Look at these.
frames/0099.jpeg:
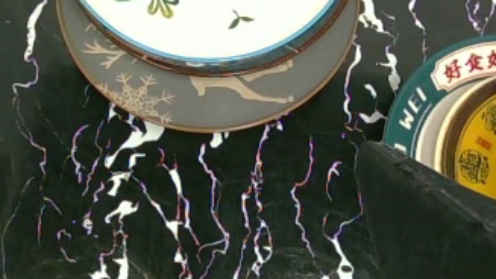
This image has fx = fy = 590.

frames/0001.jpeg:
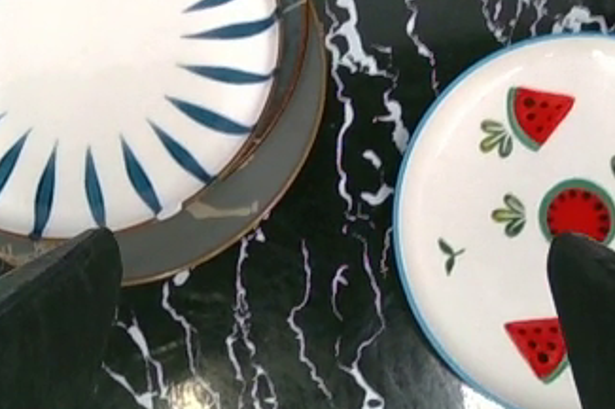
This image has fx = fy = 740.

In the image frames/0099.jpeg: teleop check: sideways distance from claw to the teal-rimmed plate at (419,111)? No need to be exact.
Best guess: 6 inches right.
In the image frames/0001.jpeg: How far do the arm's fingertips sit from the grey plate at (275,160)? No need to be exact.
About 9 inches.
